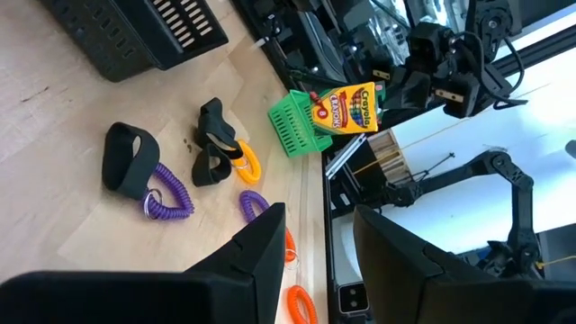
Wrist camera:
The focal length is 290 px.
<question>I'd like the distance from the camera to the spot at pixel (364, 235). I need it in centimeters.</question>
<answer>About 9.2cm from the camera.</answer>
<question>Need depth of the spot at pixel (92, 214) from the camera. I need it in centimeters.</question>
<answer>Around 17.9cm.</answer>
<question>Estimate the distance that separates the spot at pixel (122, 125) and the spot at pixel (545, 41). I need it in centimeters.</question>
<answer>98.0cm or so.</answer>
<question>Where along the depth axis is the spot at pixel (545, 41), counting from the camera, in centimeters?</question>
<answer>Close to 73.8cm.</answer>
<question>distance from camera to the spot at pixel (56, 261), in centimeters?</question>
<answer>That's 15.2cm.</answer>
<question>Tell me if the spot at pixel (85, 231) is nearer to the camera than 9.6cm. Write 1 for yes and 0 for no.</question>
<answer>0</answer>
